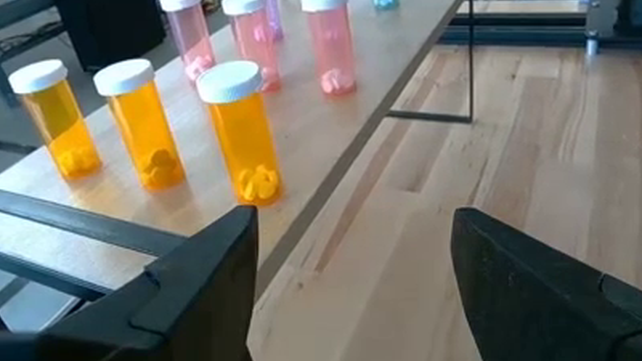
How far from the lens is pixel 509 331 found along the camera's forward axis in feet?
0.28

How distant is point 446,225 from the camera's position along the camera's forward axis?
1.408ft

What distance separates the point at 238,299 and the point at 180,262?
0.043 feet

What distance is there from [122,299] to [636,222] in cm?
42.2

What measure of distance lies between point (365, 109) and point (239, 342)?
22.6 cm

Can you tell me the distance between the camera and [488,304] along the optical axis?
0.09 m

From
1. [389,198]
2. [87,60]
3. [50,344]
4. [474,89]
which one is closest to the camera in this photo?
[50,344]

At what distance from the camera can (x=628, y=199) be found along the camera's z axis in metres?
0.42

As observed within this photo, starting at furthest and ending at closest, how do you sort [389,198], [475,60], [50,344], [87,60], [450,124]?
1. [87,60]
2. [475,60]
3. [450,124]
4. [389,198]
5. [50,344]

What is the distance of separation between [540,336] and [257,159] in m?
0.17

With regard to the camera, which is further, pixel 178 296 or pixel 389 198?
pixel 389 198

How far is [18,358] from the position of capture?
0.03 m

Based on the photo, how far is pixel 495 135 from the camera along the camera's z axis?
0.52 m

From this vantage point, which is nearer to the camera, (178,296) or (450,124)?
(178,296)

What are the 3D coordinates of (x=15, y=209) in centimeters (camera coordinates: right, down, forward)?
(-13.5, 1.2, 22.8)

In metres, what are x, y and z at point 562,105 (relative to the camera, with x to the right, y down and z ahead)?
(0.257, -0.081, 0.547)

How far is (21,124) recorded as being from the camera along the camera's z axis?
2.73 m

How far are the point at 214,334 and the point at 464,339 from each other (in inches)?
11.81

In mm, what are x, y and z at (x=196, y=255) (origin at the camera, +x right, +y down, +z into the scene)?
(-19, 11, 80)

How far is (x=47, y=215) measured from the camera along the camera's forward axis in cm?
22.4

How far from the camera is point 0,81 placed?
2837 millimetres

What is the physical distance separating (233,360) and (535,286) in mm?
48

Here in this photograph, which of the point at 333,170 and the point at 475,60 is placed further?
the point at 475,60
